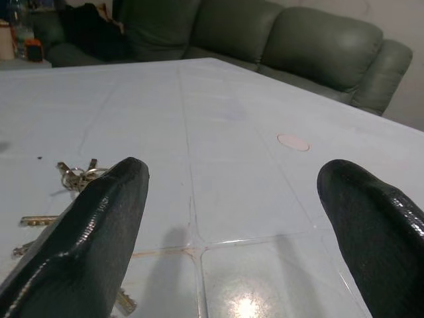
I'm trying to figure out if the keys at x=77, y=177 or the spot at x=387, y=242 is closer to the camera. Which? spot at x=387, y=242
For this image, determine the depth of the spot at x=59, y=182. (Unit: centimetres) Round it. 21
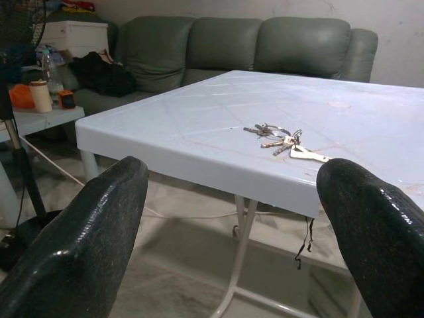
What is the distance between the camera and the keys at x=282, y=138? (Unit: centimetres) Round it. 39
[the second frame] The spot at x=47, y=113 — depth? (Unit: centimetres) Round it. 131
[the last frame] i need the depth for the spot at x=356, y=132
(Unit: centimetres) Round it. 43
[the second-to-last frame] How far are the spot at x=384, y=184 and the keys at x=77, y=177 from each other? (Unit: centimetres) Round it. 21
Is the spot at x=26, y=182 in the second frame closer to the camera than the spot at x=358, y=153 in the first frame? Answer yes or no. no
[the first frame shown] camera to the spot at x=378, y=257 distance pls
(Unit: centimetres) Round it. 7
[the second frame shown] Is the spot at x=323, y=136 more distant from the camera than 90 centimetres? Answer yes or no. no
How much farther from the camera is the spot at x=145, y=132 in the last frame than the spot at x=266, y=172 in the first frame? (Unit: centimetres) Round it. 9
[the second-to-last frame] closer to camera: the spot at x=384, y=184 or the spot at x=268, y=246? spot at x=384, y=184
